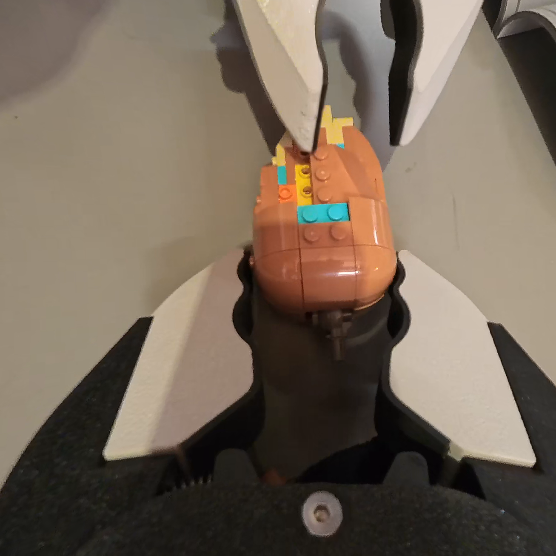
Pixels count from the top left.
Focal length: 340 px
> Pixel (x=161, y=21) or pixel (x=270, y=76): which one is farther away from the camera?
pixel (x=161, y=21)
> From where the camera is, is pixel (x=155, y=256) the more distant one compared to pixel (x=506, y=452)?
Yes
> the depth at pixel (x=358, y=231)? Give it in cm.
10.2
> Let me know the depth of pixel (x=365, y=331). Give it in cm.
14.1
